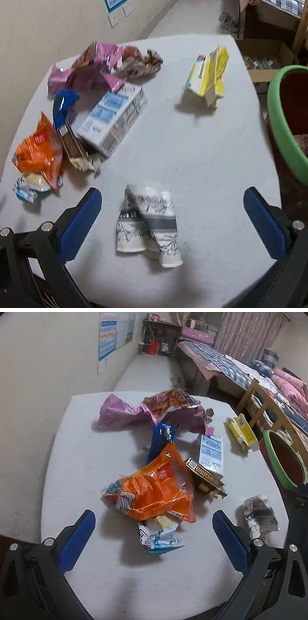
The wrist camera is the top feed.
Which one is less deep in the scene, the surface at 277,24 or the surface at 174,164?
The surface at 174,164
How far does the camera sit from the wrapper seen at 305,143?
About 30.4 cm
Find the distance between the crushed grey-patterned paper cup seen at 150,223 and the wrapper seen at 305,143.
About 40.2 cm
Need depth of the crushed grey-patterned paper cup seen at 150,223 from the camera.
About 15.5 cm
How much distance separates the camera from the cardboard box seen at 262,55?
About 63.7 cm
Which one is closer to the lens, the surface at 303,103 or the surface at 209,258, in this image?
The surface at 209,258
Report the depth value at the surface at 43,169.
About 23.3 cm
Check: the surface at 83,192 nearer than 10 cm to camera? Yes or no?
No
